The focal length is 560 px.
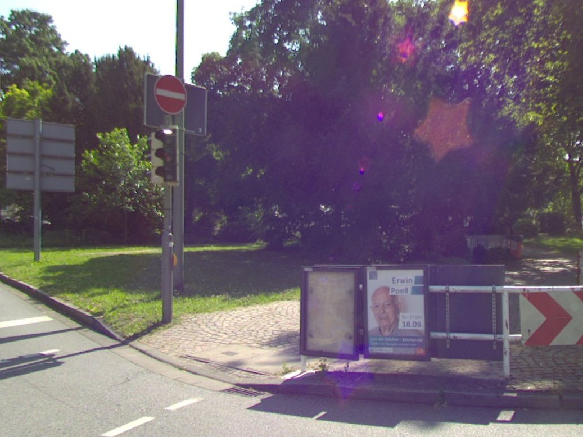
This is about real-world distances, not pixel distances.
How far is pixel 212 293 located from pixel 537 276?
937cm

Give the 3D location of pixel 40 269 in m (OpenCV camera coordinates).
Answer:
(-7.93, 1.59, 18.51)

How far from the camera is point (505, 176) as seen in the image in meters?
18.3

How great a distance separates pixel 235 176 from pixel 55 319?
12590 millimetres

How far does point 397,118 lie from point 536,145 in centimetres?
873

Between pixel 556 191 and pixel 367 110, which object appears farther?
pixel 556 191

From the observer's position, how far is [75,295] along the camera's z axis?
1247cm

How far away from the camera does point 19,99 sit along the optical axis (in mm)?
37882

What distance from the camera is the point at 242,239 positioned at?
115ft

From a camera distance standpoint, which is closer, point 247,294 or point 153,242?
point 247,294

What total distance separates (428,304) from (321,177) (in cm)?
1244

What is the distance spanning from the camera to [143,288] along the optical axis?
13350 mm

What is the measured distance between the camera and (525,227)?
35.5 meters

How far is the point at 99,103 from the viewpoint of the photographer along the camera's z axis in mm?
34487

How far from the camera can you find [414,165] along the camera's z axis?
1799 cm

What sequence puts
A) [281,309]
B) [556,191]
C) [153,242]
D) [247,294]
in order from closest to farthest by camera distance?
[281,309] → [247,294] → [556,191] → [153,242]

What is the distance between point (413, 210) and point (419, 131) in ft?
11.4

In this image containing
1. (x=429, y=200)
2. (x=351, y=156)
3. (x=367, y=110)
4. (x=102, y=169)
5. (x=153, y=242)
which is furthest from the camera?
(x=153, y=242)

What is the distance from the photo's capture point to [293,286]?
12.5 metres

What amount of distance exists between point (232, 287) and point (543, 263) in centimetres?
1255

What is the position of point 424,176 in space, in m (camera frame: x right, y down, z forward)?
(3.95, -1.23, 16.40)

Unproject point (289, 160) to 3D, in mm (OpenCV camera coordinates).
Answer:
(-18, -1824, 18224)

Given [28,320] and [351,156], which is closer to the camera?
[28,320]
